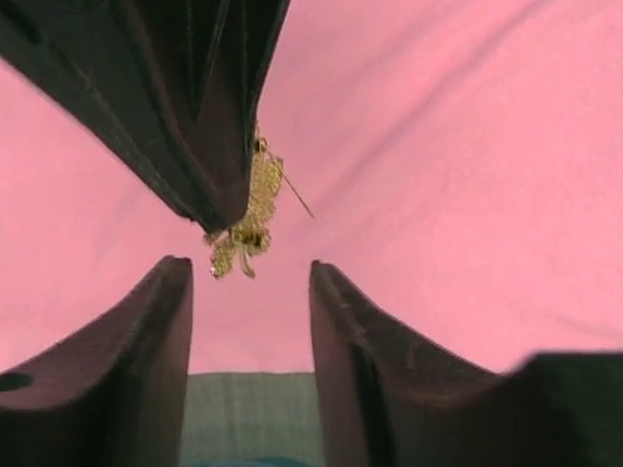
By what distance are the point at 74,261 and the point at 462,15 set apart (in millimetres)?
332

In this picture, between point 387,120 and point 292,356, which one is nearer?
point 387,120

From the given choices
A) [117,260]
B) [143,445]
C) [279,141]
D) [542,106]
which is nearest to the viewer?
[143,445]

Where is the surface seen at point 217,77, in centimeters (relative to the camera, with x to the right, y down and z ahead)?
(-1.9, -3.2, 11.5)

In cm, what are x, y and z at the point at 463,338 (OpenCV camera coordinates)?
(10.2, 7.0, 40.6)

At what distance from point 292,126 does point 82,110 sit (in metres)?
0.30

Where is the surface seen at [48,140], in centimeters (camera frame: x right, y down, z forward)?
(-20.4, -7.2, 43.1)

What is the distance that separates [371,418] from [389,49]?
0.34 m

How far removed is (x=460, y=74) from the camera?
14.92 inches

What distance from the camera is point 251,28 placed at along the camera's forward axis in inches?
4.84

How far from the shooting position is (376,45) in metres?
0.38

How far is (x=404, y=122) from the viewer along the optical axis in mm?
389

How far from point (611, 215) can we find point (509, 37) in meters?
0.13

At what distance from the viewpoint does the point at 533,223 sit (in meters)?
0.39

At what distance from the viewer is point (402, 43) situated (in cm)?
38.1

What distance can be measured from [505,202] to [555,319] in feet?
0.27

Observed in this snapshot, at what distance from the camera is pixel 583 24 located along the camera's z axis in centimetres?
36.3

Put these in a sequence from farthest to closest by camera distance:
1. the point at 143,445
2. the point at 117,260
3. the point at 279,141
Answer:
the point at 117,260 > the point at 279,141 > the point at 143,445

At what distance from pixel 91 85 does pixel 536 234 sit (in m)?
0.35

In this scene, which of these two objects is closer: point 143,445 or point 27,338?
point 143,445

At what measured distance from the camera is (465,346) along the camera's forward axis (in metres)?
0.41

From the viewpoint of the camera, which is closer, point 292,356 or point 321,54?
point 321,54

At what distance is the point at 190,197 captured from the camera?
12.5 centimetres
